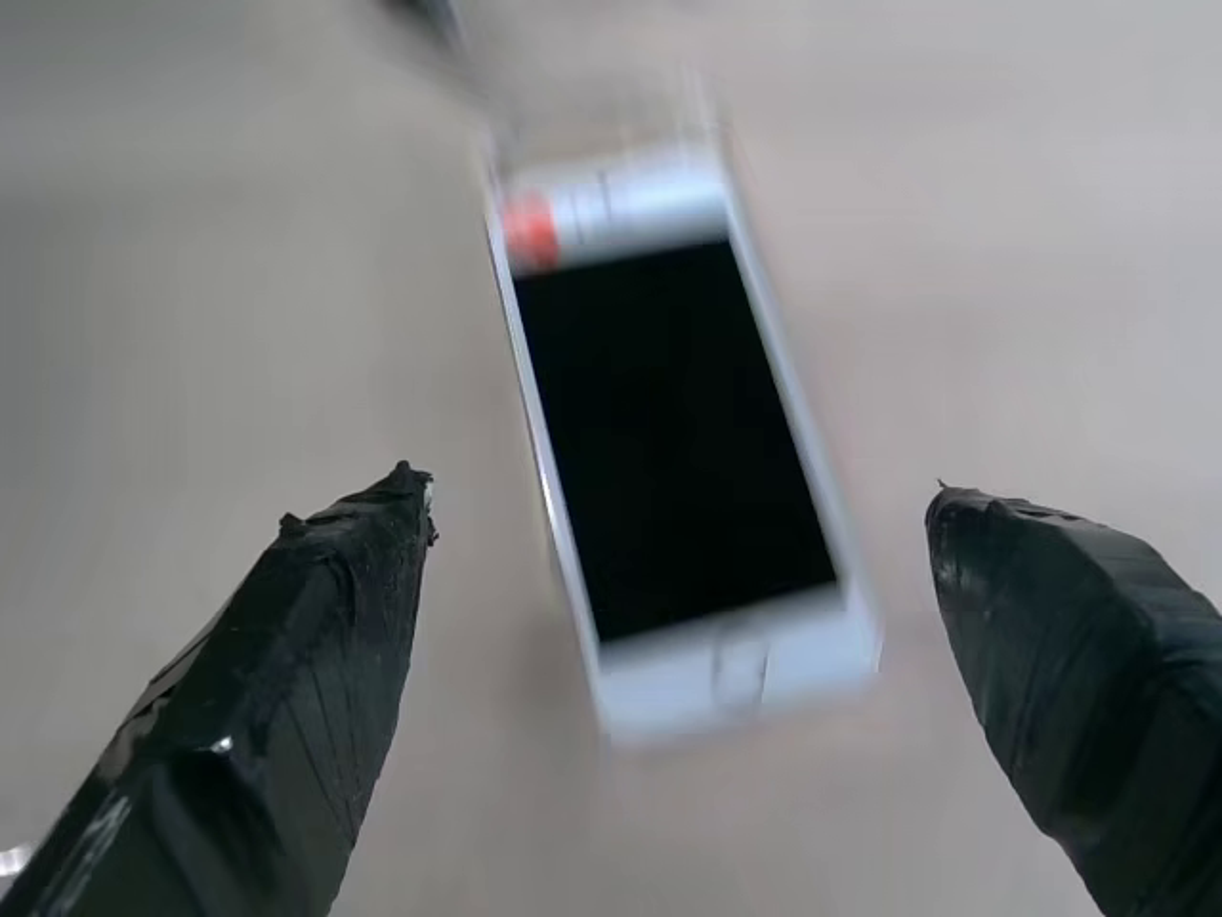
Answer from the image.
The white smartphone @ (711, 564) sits 15.6 centimeters from the camera.
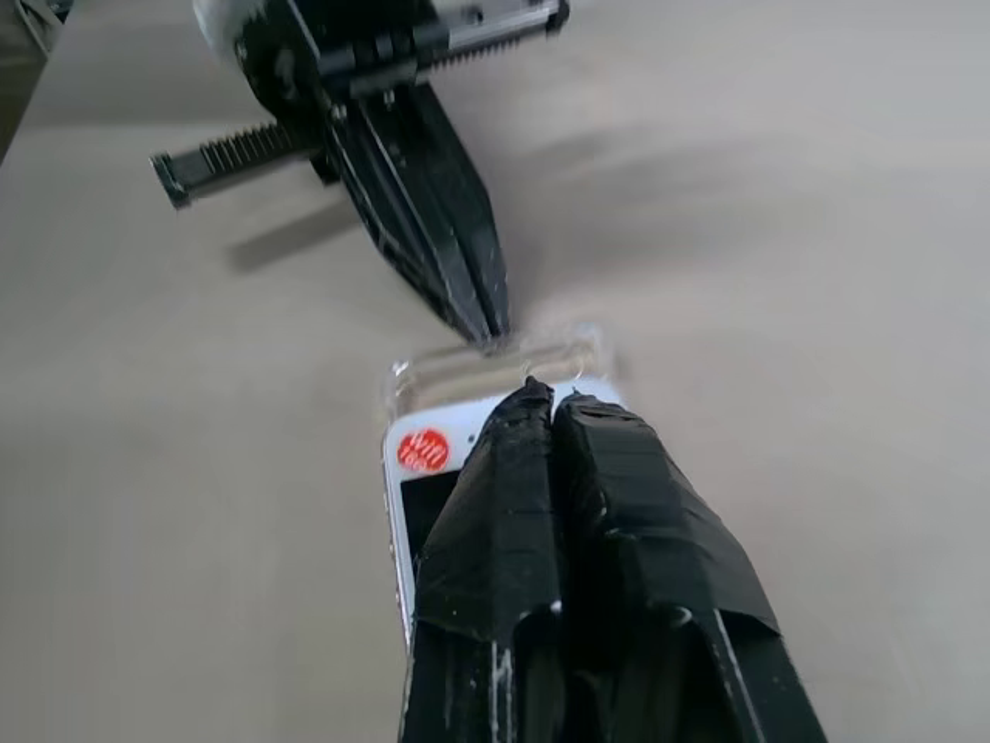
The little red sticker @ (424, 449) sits 14.1 centimeters from the camera.
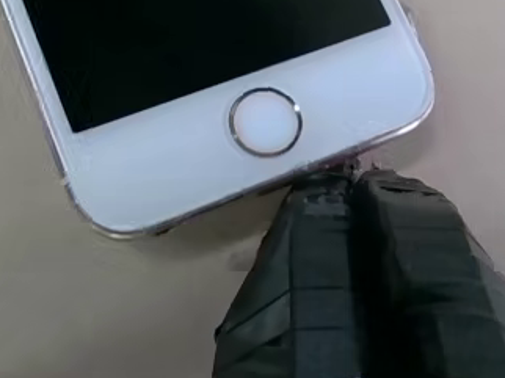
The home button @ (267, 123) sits 9.5 centimeters from the camera.
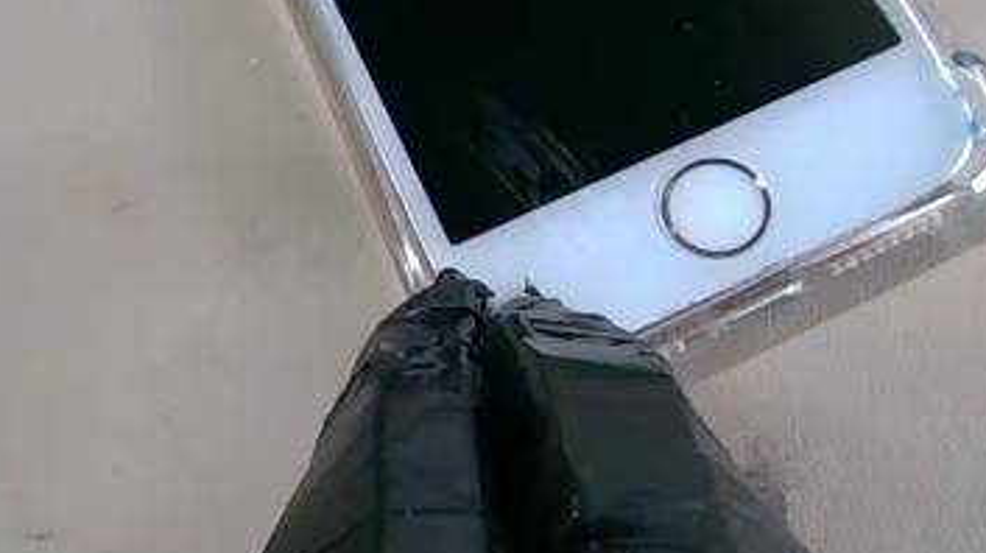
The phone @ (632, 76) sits 11.3 centimeters from the camera.
